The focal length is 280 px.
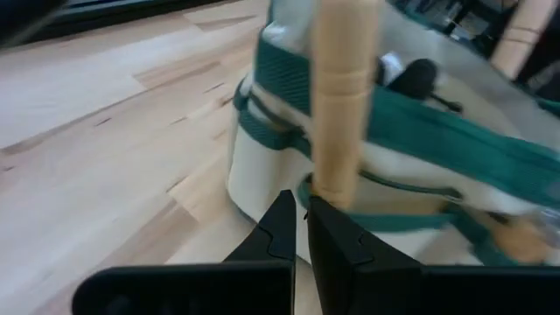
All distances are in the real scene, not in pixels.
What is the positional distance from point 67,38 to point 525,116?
1.204 feet

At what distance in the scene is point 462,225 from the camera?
0.147 meters

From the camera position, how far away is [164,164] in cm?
21.6

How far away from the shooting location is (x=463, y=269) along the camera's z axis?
0.038 metres

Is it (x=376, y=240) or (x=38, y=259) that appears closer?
(x=376, y=240)

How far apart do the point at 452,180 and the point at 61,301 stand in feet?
0.671

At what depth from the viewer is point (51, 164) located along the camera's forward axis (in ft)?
0.619

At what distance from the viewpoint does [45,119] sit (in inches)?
8.14

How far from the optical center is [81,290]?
34 millimetres

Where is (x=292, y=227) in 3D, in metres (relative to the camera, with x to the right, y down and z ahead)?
(0.003, 0.018, 0.077)

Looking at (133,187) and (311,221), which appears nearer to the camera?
(311,221)

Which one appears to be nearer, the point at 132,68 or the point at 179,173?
the point at 179,173

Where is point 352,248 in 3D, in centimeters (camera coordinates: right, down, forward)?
(1.6, 2.1, 6.6)

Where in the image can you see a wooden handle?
[341,115]

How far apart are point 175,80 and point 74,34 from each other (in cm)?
10.3

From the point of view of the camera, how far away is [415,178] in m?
0.127

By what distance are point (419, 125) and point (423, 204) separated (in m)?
0.043

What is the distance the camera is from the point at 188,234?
0.190 m
